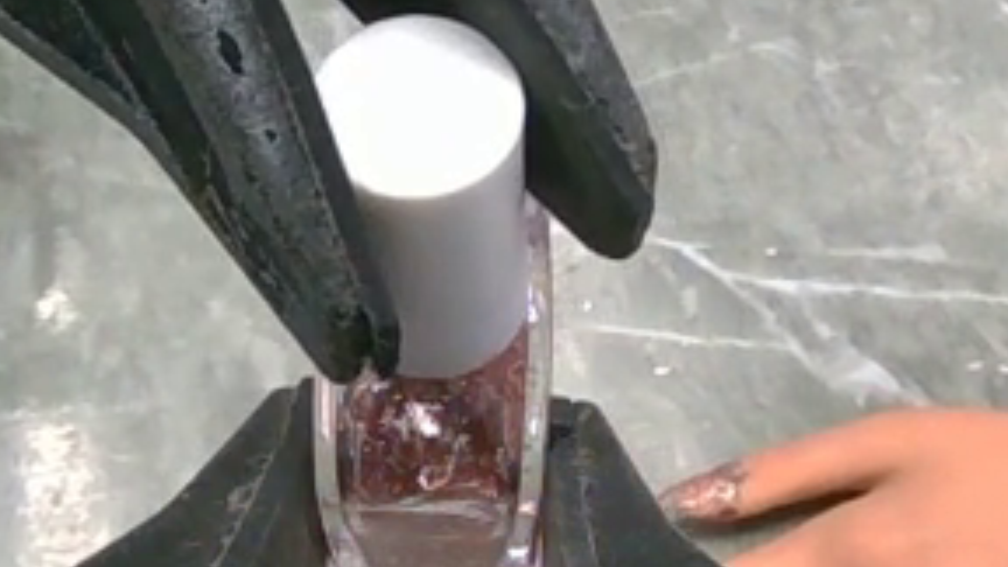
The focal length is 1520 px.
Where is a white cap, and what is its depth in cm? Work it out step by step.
Pixel: (421, 85)
Edge pixels: (362, 214), (523, 167)
Apparent size = √((523 - 362)² + (214 - 167)²) = 168 px
Real size ≈ 1.2 cm
Distance from the camera = focal length · real size / apparent size = 1520 · 1.2 / 168 = 10.9 cm
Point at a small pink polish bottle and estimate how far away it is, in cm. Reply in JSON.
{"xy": [432, 435], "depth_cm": 12.6}
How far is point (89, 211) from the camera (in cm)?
47.5
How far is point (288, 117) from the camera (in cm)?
10.3
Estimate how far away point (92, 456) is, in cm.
44.6
